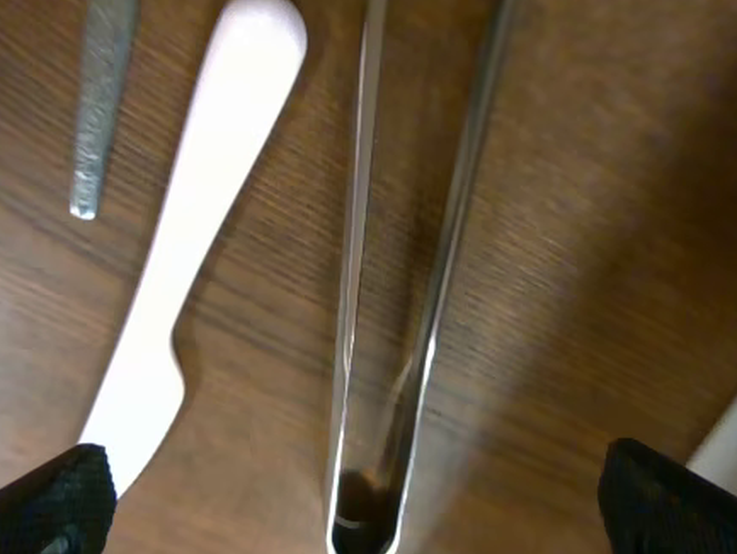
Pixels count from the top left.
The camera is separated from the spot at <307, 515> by 7 in.
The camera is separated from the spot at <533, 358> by 6 in.
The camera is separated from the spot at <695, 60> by 6 in.
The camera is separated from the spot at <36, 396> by 6 in.
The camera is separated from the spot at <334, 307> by 6 in.
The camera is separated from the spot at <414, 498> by 7 in.
